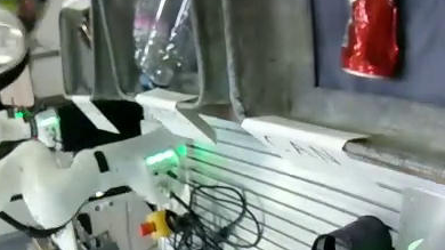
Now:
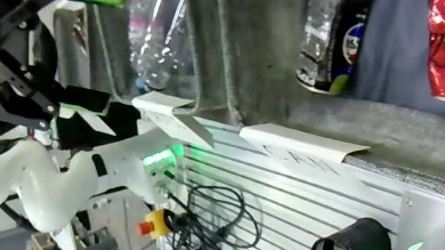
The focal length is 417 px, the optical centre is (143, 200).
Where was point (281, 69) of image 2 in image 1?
[283, 62]
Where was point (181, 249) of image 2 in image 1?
[183, 249]
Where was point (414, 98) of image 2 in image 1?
[415, 90]
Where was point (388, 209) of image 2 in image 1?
[390, 206]
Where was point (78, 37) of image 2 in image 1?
[83, 36]
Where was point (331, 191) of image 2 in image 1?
[332, 189]
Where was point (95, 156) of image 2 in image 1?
[97, 153]
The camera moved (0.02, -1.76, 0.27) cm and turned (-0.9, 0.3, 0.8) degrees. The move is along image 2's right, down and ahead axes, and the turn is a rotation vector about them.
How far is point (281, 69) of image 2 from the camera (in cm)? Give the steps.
Same point in image 1: (283, 62)
Lens distortion: too large to triangulate
Depth by eye ≈ 42.4 cm
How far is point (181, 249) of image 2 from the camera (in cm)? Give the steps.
Same point in image 1: (183, 249)
Lens distortion: small
Corrected for the turn = (183, 249) rotated by (0.9, -0.3, -0.8) degrees = (181, 242)
Parallax in y = 242 - 249 = -7 px, too small to triangulate
Depth by eye ≈ 106.1 cm
